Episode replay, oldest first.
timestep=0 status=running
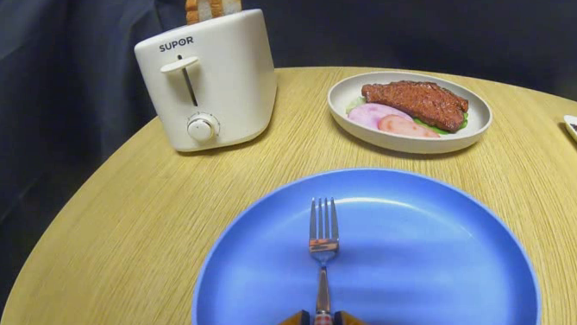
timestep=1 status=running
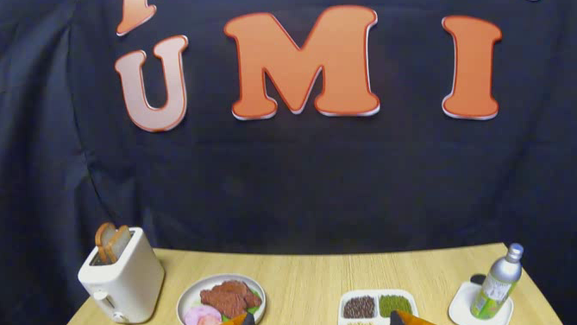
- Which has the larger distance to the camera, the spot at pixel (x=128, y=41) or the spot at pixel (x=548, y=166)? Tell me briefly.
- The spot at pixel (x=128, y=41) is the more distant one.
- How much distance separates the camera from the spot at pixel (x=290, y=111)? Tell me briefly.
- I'd say 64.7 cm.
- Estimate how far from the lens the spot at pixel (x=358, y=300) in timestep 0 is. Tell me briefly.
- About 14.3 cm from the camera.
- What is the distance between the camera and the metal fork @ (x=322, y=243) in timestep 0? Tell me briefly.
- The camera is 17.9 cm from the metal fork @ (x=322, y=243) in timestep 0.
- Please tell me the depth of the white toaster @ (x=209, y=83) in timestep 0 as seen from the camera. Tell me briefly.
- The depth is 26.2 cm.
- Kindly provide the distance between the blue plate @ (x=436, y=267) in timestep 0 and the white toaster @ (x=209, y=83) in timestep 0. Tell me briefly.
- Roughly 26.3 cm.
